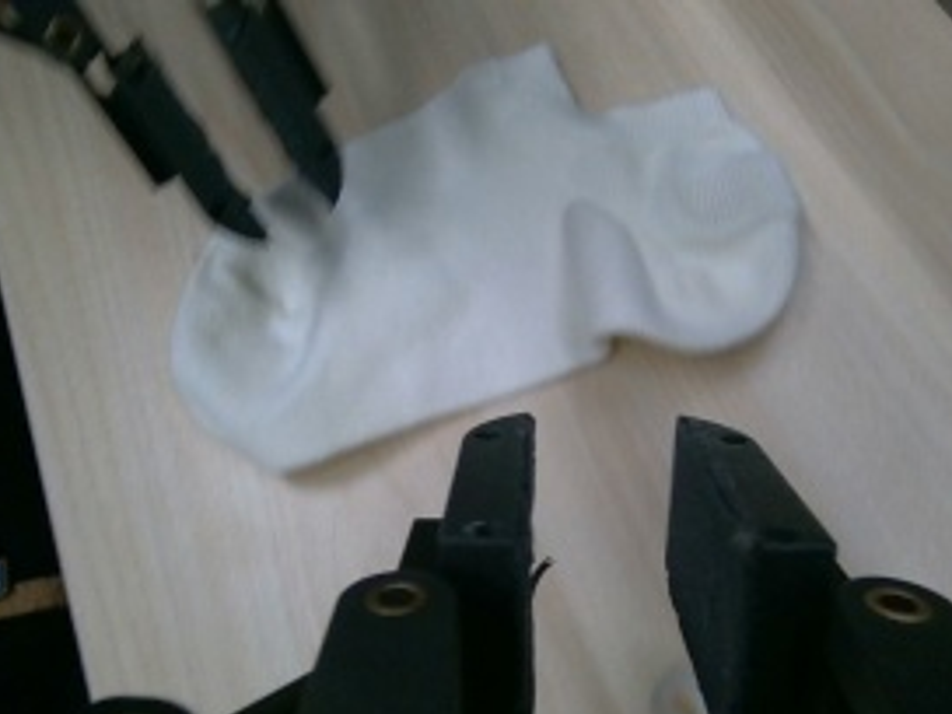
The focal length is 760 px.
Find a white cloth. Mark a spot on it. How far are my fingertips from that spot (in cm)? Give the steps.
Where the fingertips would meet: at (587, 464), depth ≈ 11.2 cm
White cloth: at (540, 229), depth ≈ 18.9 cm
Forward = object depth − fingertip depth = 18.9 − 11.2 = 7.7 cm
Right of the fingertips ≈ -0.6 cm
Down from the fingertips ≈ -5.4 cm
Straight-line distance = √(forward² + right² + down²) = √(7.7² + (-0.6)² + (-5.4)²) = 9.4 cm
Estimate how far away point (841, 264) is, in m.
0.177
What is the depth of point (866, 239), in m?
0.177
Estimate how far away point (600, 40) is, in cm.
20.4
